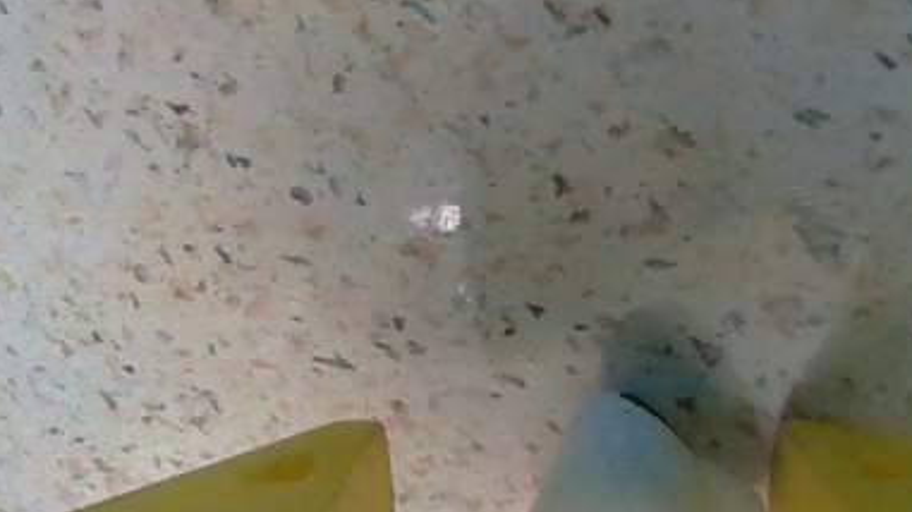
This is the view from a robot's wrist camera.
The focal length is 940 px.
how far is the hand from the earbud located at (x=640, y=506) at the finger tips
That's about 1.1 centimetres.

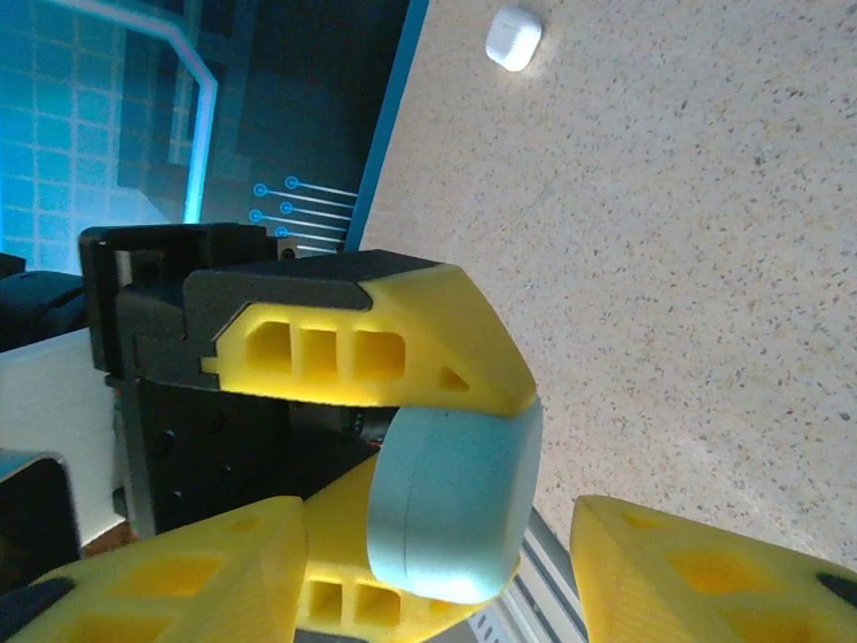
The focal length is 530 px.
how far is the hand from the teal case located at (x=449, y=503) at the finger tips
That's about 0.5 centimetres.

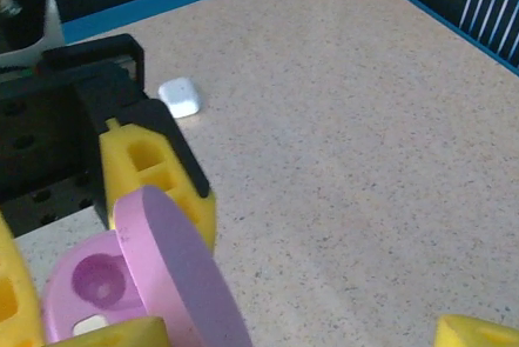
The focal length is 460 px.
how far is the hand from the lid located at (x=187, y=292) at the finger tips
That's about 2.8 centimetres.

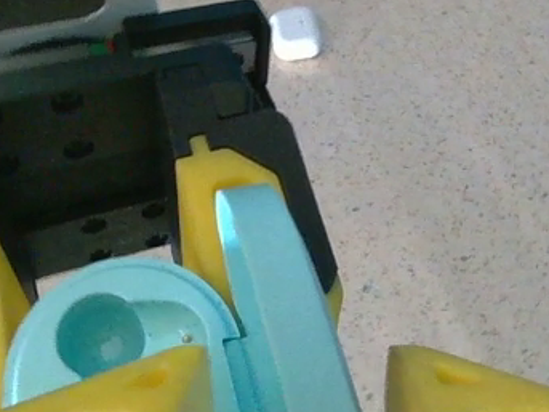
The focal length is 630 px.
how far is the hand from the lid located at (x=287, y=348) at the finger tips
That's about 1.8 centimetres.

